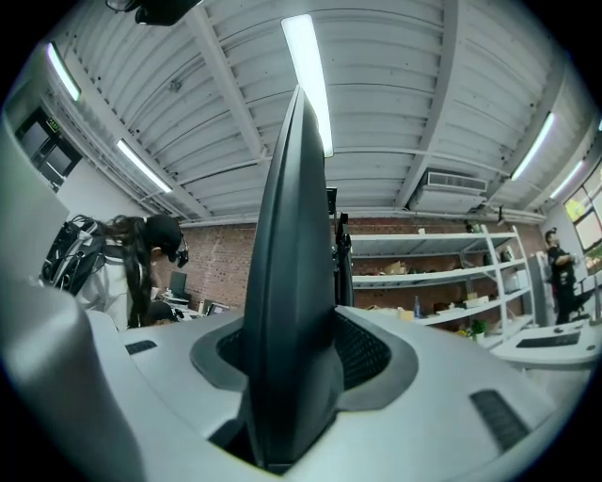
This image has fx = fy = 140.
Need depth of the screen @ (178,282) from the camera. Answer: I'd say 199 centimetres.
